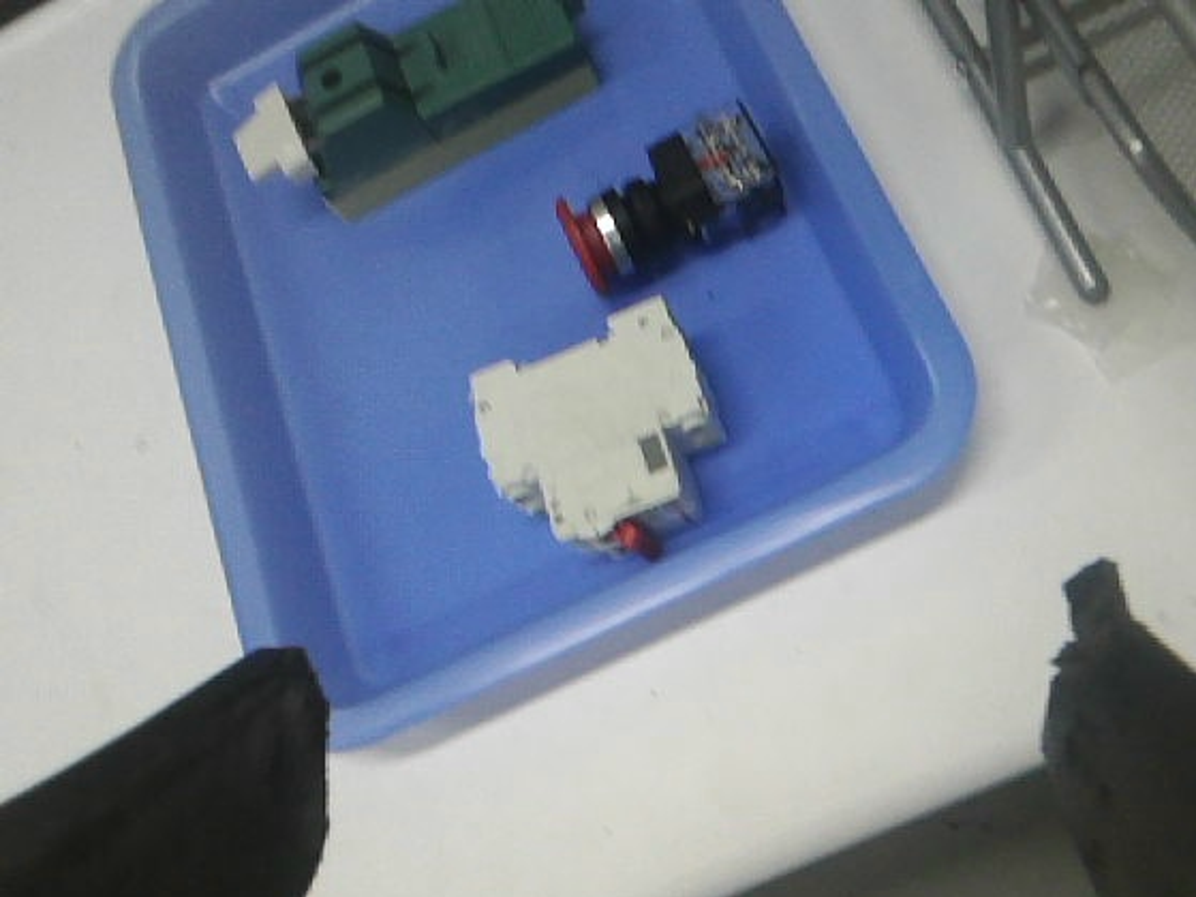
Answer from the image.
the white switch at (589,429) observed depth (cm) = 33.3
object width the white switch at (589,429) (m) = 0.075
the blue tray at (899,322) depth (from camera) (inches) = 13.1
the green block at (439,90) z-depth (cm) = 38.3
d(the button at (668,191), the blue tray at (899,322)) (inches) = 3.6
